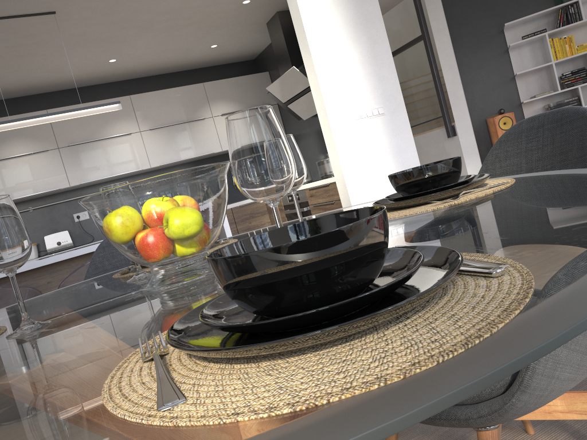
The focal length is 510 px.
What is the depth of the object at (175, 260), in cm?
144.5
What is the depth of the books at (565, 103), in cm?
616.9
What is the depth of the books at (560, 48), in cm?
606.9
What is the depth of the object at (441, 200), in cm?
112.5
